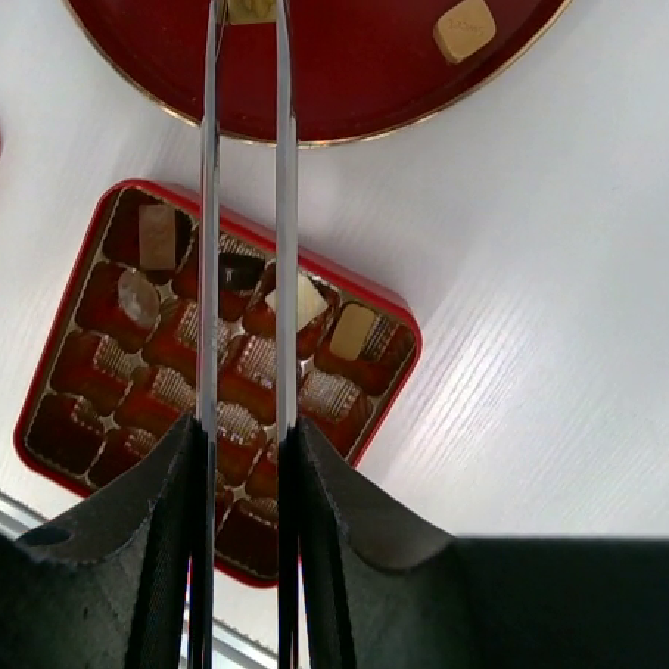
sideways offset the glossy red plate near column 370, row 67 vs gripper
I'd say 6.2cm to the right.
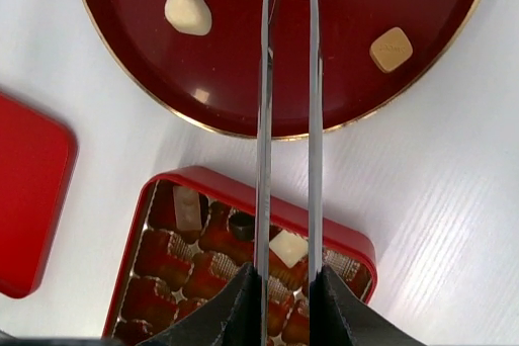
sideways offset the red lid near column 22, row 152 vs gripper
I'd say 24.5cm to the left.
